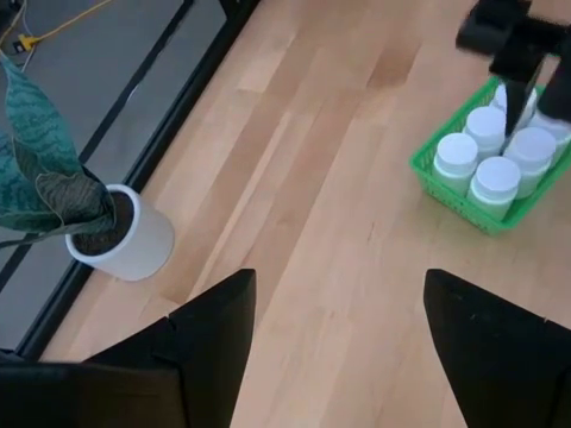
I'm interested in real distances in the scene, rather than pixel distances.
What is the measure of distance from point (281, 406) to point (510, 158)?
1.043 ft

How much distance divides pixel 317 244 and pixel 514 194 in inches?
7.88

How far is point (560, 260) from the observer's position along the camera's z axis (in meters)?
0.359

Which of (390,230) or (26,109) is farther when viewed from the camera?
(390,230)

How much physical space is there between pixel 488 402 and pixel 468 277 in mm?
332

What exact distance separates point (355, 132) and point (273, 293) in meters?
0.224

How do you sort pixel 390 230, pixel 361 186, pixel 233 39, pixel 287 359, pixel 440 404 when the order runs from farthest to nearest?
pixel 233 39 > pixel 361 186 > pixel 390 230 > pixel 287 359 > pixel 440 404

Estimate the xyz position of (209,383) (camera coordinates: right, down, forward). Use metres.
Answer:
(-0.014, 0.031, 0.070)

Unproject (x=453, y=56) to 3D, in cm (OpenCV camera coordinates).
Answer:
(22.0, -20.6, 49.7)

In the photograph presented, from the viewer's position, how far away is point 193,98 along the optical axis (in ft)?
1.909

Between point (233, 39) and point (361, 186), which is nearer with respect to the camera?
point (361, 186)

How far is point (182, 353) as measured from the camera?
0.198 feet

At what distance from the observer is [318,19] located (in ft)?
1.958

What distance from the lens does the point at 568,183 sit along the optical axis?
38.9 centimetres

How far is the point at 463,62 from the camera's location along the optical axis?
19.27 inches

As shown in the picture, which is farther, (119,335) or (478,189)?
(119,335)

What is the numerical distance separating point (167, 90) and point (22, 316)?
122.6cm

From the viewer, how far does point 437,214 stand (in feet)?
1.348

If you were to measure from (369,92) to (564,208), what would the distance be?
26.4cm

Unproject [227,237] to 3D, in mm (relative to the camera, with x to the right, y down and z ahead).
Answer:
(-69, 28, 465)

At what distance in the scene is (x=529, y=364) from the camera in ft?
0.204

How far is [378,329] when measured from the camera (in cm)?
37.4

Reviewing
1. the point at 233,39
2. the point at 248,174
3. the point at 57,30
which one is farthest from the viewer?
the point at 57,30
